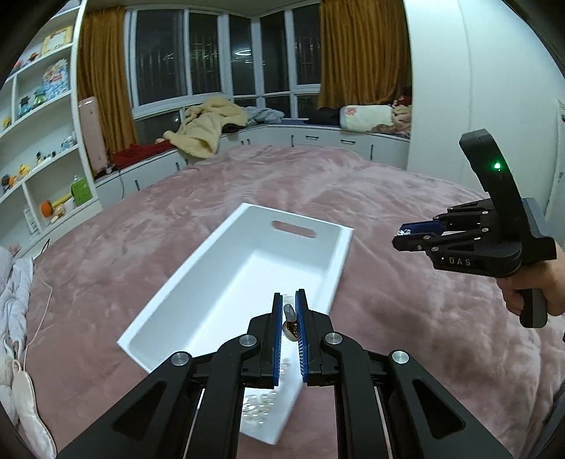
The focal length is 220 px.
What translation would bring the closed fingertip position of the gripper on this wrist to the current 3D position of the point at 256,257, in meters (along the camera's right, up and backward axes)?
(-0.053, 0.009, -0.278)

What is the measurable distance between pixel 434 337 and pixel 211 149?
175.8 cm

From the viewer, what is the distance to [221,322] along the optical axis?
0.991 ft

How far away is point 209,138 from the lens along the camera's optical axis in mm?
1539

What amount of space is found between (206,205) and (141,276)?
34.3 cm

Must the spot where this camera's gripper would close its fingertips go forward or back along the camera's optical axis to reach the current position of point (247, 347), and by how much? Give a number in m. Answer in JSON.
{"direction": "back", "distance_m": 0.057}

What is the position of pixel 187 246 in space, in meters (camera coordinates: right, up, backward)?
(-0.196, -0.006, -0.404)

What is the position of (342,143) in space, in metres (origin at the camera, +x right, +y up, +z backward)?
(0.504, 0.874, -1.716)

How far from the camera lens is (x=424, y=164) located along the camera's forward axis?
1.113 m

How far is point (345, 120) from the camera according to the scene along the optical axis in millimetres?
1536

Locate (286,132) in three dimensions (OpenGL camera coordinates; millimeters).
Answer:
(20, 1112, -1983)

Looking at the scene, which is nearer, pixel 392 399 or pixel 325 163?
pixel 392 399

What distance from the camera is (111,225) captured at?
0.619 meters

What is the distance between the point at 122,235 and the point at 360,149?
5.817 ft

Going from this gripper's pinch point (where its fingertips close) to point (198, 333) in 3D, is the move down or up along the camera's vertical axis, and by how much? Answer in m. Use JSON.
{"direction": "down", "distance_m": 0.099}

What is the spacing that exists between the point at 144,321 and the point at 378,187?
700mm

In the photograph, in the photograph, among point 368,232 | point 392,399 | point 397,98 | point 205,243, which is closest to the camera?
point 392,399

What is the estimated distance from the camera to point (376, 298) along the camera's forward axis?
32.5cm

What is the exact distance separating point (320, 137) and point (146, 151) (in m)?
1.488

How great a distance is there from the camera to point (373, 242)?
0.435m

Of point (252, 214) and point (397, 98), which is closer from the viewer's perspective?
point (252, 214)

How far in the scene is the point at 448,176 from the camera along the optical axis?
1.052m

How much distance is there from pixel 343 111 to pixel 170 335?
6.271ft

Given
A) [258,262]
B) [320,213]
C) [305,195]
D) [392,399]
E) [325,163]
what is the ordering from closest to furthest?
[392,399] → [258,262] → [320,213] → [305,195] → [325,163]

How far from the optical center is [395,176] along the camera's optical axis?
0.755 meters

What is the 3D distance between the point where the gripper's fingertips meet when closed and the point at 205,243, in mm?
194

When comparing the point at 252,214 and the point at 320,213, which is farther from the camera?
the point at 320,213
